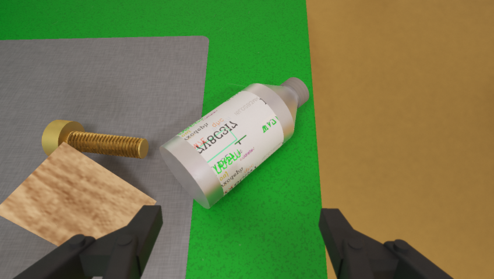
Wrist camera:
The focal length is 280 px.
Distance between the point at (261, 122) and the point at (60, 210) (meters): 0.170
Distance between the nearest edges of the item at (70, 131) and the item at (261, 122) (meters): 0.026
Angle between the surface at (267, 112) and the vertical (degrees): 61
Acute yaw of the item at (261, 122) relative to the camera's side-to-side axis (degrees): 45
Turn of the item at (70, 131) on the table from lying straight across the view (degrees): 8
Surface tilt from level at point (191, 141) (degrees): 5
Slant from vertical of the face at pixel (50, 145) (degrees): 37
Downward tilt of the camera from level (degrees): 53
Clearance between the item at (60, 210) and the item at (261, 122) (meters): 0.026
